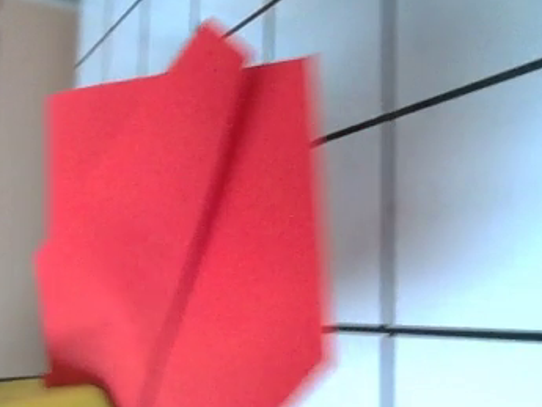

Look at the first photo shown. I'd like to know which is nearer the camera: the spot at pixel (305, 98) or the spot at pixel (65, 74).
spot at pixel (305, 98)
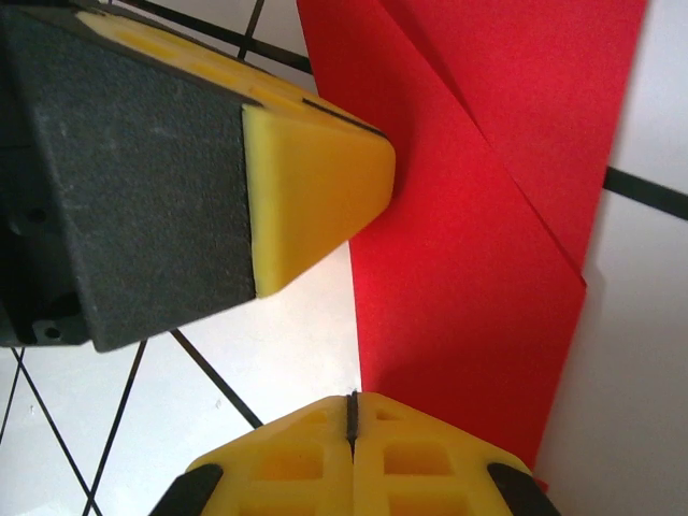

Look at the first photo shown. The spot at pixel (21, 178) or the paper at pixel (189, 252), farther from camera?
spot at pixel (21, 178)
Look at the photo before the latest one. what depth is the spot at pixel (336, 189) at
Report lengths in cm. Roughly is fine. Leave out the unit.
33
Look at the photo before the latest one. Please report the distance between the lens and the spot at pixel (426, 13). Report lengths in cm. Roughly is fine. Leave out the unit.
30
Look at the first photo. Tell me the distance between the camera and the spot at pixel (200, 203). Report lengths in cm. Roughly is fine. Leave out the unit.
19
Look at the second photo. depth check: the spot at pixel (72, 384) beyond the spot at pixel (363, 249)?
yes
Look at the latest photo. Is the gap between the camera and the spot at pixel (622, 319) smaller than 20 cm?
yes
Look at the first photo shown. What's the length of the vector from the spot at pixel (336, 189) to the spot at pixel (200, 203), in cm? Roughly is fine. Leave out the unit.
15
